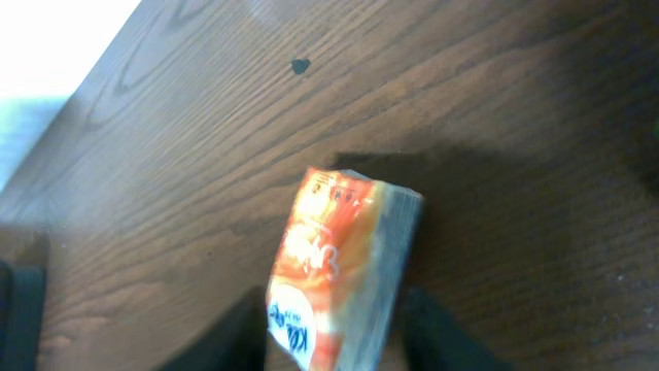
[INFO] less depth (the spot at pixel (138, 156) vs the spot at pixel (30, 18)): The spot at pixel (138, 156)
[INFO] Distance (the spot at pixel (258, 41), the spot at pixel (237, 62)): 2.4cm
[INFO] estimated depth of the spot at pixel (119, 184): 32.3cm
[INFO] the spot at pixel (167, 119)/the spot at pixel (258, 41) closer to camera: The spot at pixel (258, 41)
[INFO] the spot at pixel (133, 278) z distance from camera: 27.0cm
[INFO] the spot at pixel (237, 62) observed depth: 24.8cm
